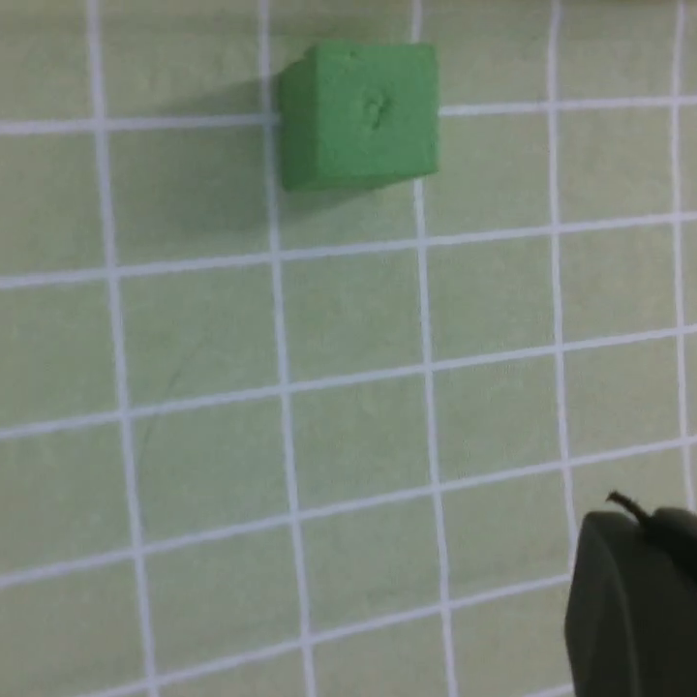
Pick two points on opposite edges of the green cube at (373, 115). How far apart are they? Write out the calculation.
Actual size ≈ 4.5 cm
Endpoints: (281, 115), (437, 115)
Size in pixels = 437 - 281 = 156 px
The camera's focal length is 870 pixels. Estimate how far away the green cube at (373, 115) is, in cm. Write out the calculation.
Distance = focal length · actual size / size in pixels = 870 · 4.5 / 156 = 25.1 cm
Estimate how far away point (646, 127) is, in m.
0.300
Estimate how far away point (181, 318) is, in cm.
25.8
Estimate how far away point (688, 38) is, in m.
0.303
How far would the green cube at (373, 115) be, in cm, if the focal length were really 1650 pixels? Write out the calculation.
Distance = focal length · actual size / size in pixels = 1650 · 4.5 / 156 = 47.6 cm
